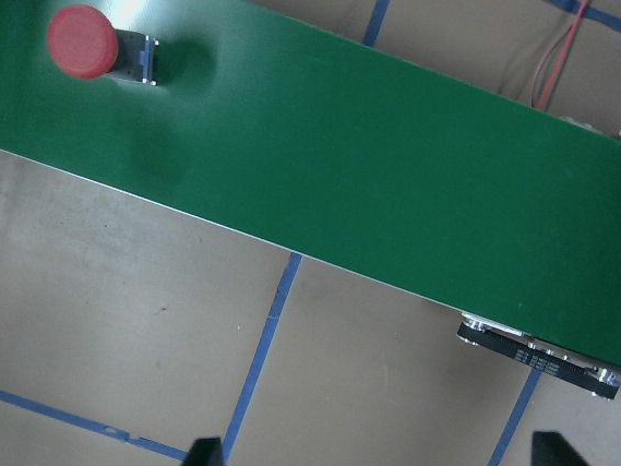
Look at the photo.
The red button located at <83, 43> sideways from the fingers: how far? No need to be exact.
My estimate is 0.16 meters left.
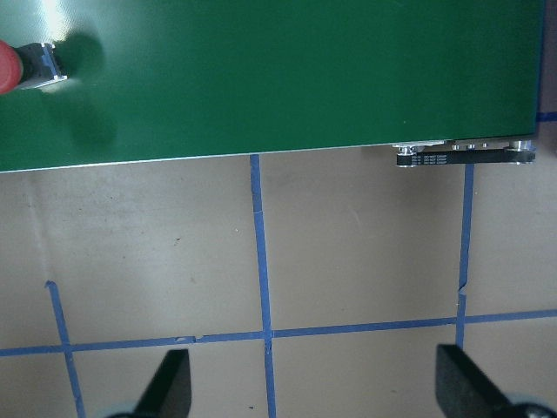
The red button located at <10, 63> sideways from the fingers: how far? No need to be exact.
My estimate is 0.21 meters left.
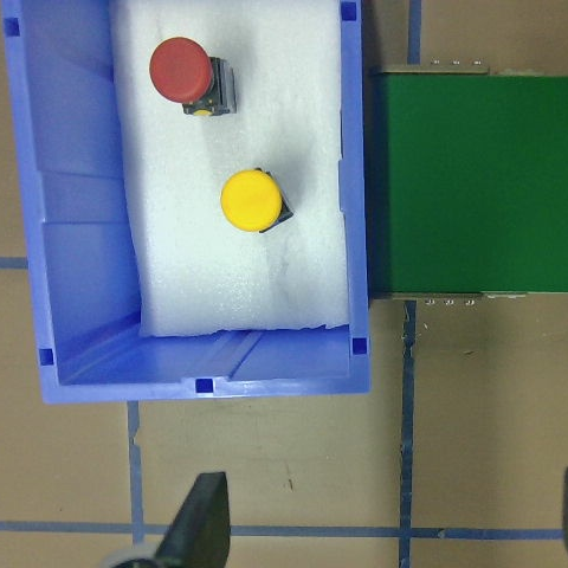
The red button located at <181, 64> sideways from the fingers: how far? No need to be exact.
My estimate is 0.12 meters left.
